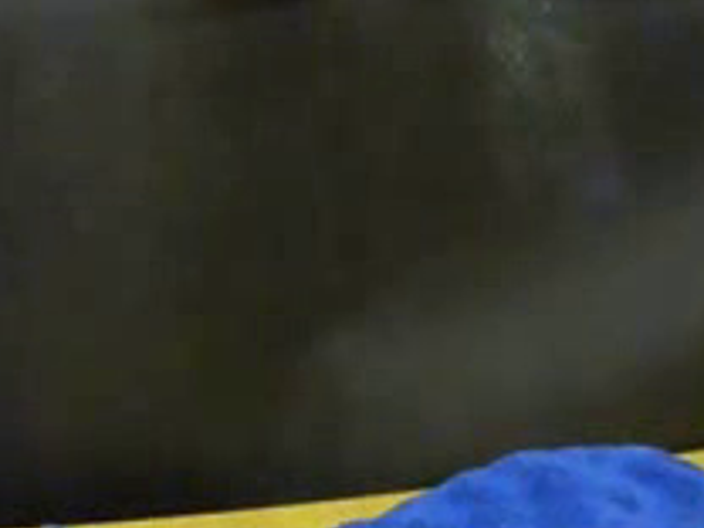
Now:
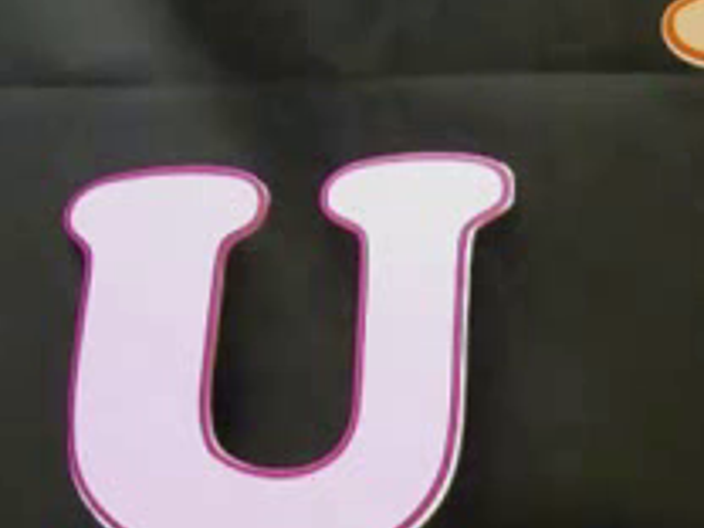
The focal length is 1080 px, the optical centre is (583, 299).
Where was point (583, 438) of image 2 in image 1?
[67, 387]
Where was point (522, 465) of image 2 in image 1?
[6, 420]
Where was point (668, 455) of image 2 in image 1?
[152, 403]
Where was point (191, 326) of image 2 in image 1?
out of view
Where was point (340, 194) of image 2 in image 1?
out of view
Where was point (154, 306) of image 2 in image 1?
out of view
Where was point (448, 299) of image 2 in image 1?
out of view
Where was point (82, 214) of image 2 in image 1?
out of view
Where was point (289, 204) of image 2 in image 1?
out of view
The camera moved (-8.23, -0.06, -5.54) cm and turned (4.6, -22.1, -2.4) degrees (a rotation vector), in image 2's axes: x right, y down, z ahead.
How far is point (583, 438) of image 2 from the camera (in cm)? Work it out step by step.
In image 1: (67, 387)
Lens distortion: too large to triangulate
Estimated depth ≈ 81.7 cm
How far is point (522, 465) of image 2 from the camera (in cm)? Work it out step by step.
In image 1: (6, 420)
Lens distortion: too large to triangulate
Estimated depth ≈ 81.5 cm
